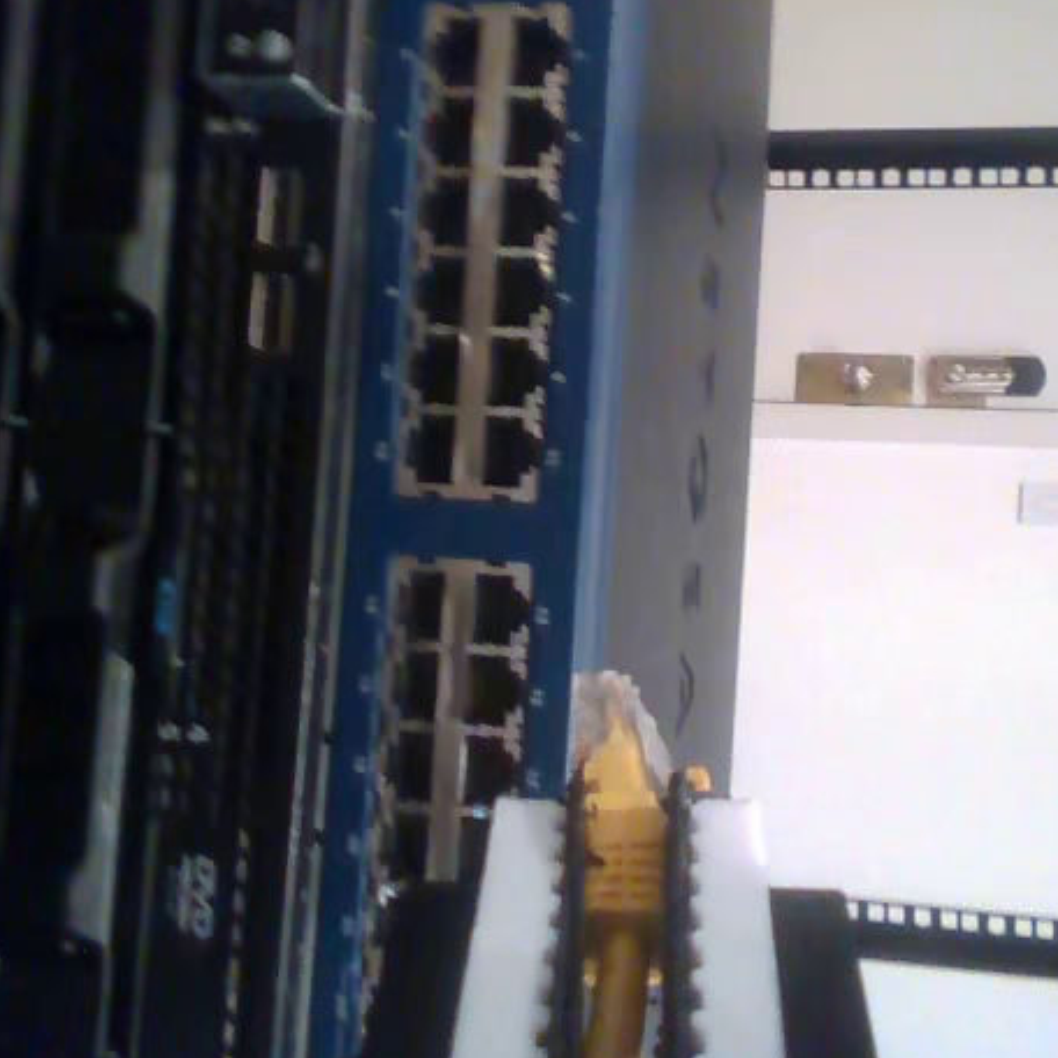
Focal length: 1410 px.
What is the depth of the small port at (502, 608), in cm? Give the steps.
Physical size ≈ 1.2 cm
Endpoints: (502, 574), (502, 643)
Apparent size = 643 - 574 = 69 px
Distance from the camera = focal length * physical size / apparent size = 1410 * 1.2 / 69 = 24.5 cm
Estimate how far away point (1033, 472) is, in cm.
222.8
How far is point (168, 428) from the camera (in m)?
0.249
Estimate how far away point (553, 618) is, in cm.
24.6
